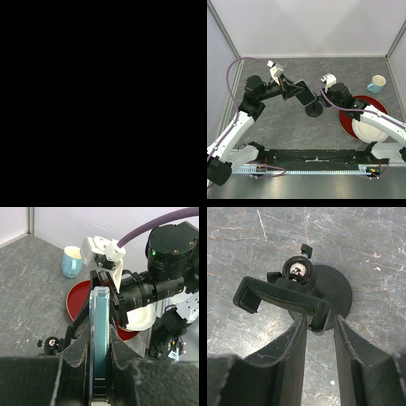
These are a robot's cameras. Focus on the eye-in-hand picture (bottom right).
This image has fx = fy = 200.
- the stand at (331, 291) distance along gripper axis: 13 cm
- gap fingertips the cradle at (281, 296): 3 cm
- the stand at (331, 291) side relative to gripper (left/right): right
